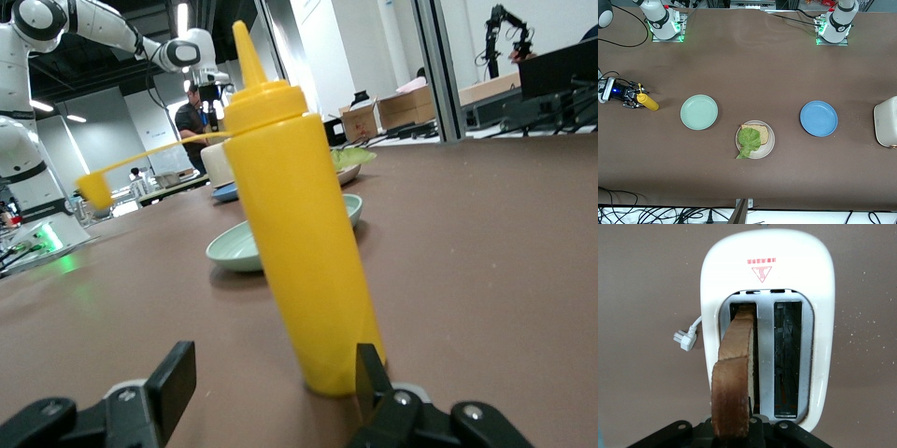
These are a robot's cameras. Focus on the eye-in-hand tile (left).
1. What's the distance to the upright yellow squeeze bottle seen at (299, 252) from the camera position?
~16.0 cm
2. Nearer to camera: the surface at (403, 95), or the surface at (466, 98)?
The surface at (466, 98)
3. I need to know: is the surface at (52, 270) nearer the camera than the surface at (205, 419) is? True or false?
False
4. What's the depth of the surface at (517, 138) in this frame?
~61.8 cm
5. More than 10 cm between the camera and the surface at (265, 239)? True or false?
True
